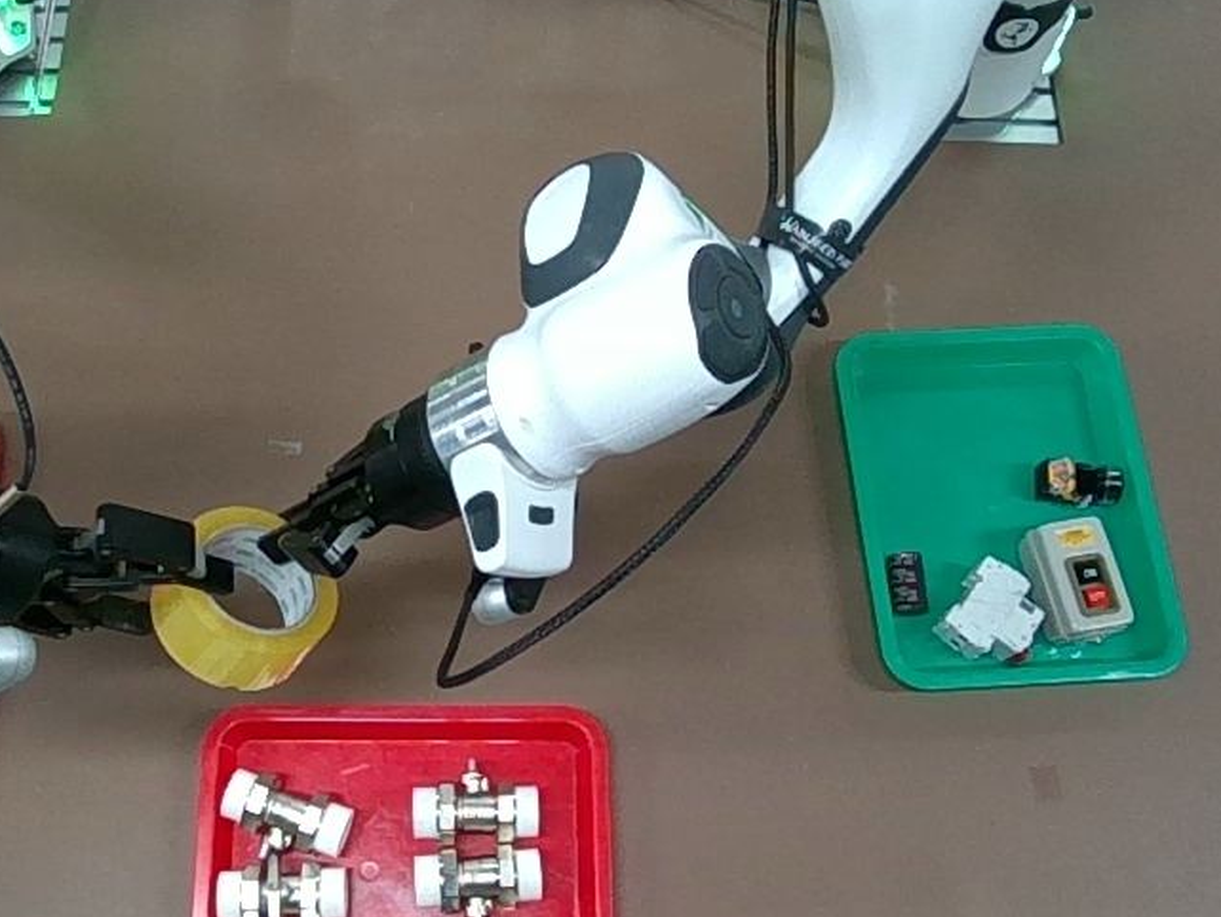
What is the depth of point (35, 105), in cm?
126.8
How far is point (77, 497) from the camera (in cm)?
113.5
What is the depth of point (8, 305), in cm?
119.5
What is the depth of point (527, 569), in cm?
68.0
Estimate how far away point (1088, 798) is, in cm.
104.3
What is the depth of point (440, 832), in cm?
99.8
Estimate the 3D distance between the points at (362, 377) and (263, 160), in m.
0.261
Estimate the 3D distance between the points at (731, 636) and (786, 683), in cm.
6.2
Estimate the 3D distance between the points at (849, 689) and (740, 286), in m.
0.565
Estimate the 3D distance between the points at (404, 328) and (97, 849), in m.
0.547
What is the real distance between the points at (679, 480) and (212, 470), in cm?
43.0
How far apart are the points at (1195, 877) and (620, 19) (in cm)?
96.1
